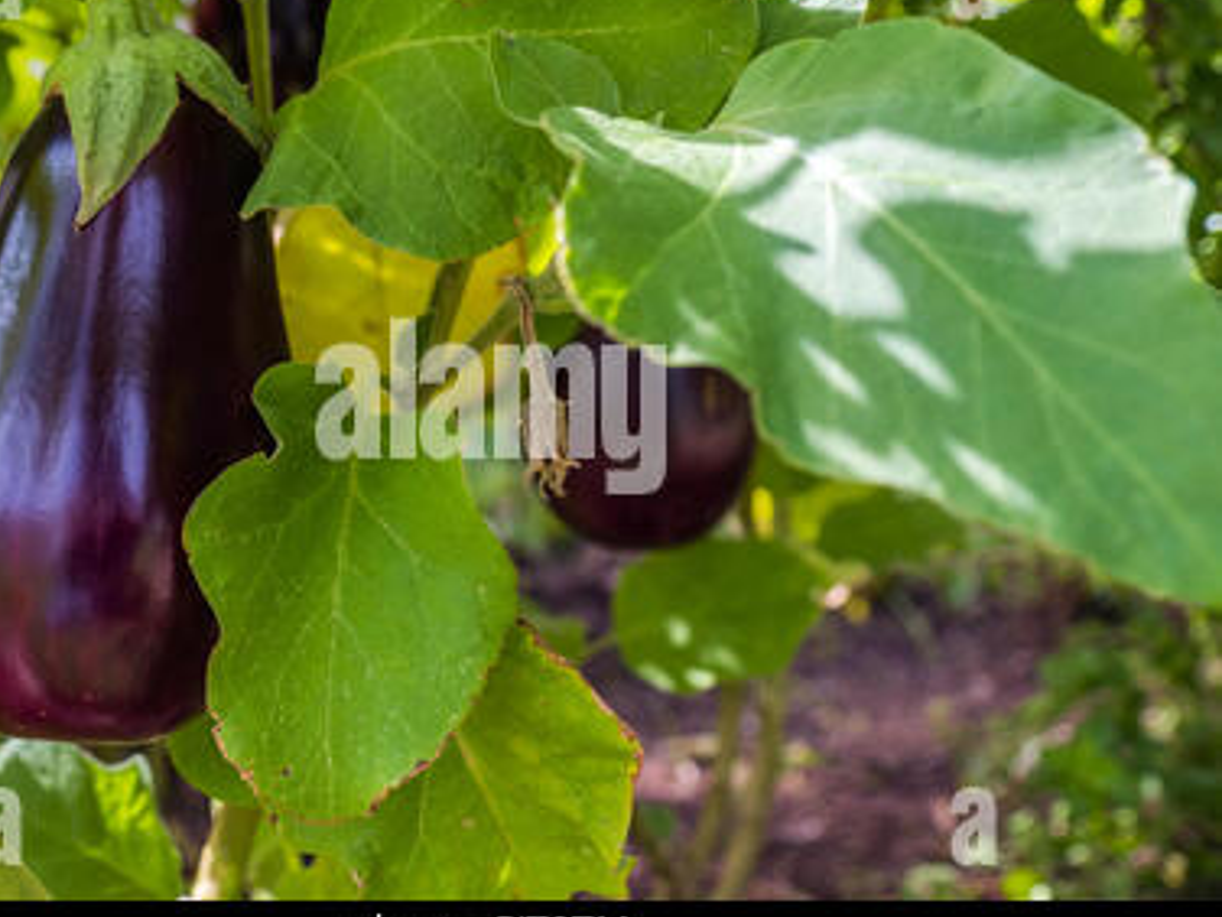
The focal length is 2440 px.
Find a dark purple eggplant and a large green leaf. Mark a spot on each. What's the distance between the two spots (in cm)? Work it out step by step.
Dark purple eggplant: at (82, 440), depth ≈ 59.8 cm
Large green leaf: at (342, 609), depth ≈ 60.8 cm
Gap across the image ≈ 7.6 cm
Depth gap = 60.8 − 59.8 = 1.0 cm
Total distance = √(gap across the image² + depth gap²) = √(7.6² + 1.0²) = 7.7 cm
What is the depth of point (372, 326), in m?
0.717
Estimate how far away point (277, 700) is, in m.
0.604
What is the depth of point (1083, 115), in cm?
52.4
